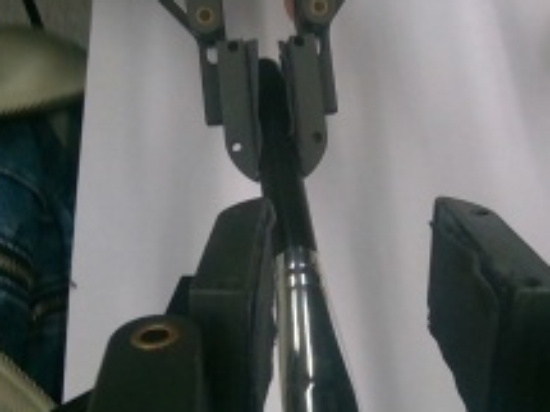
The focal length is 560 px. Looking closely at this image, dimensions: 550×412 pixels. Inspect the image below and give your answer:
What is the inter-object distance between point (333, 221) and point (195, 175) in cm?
6.7

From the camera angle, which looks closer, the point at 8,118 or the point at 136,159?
the point at 136,159

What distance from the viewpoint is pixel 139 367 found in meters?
0.065

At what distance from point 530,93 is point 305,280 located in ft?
0.715

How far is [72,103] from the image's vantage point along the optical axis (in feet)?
1.085

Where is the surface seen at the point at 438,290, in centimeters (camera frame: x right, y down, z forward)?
(2.9, 1.5, 9.6)

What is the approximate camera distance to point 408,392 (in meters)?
0.222

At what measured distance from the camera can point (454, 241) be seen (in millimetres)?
89

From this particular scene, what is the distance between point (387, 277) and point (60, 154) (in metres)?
0.202

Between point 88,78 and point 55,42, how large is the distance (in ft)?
0.399

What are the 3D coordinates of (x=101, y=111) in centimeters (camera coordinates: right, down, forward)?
(-8.3, -4.5, 27.0)

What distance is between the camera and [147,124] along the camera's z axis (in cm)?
26.7

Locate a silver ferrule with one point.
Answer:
(300, 298)

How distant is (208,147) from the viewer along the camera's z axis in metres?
0.263

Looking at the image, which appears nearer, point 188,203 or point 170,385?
point 170,385

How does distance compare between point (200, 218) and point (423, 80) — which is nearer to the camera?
point (200, 218)

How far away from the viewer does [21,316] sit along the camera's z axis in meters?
0.243

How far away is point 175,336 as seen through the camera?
0.069m
